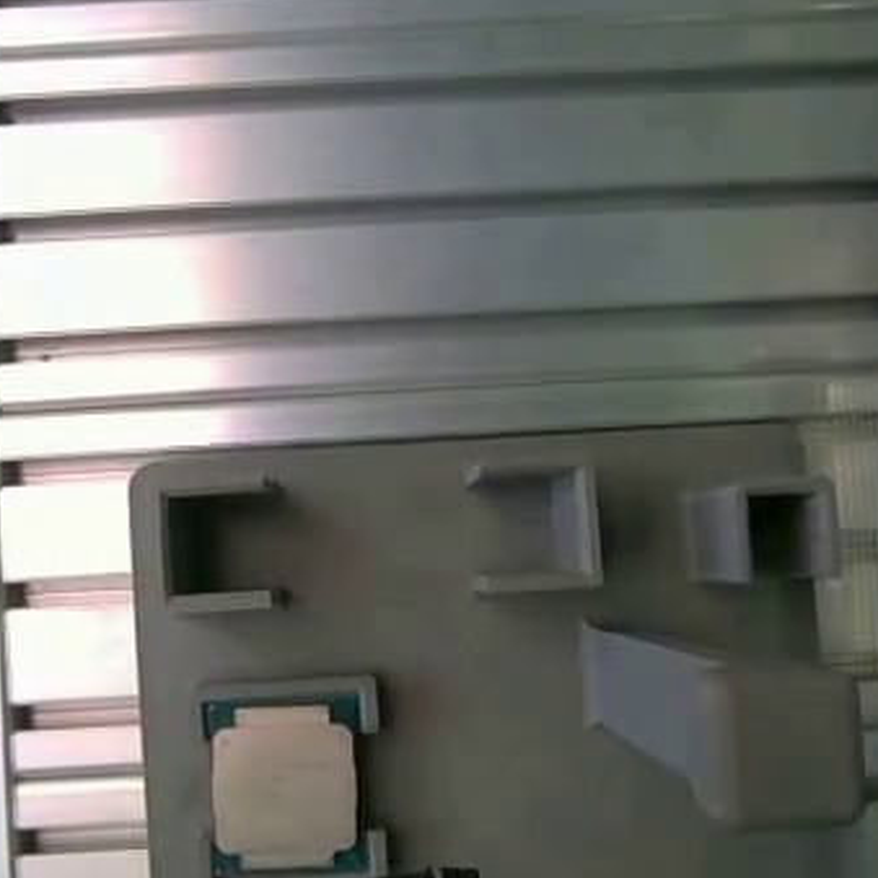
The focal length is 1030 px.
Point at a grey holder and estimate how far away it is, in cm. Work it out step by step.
Position in the image: (765, 742)
Edge pixels: (704, 810), (731, 662)
Size in the image = sqrt((731 - 704)**2 + (810 - 662)**2) = 150 px
Real size ~ 2.9 cm
Distance from the camera = focal length * real size / size in the image = 1030 * 2.9 / 150 = 19.9 cm
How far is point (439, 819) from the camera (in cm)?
32.7
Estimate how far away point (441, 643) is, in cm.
32.9
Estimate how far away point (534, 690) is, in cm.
32.9
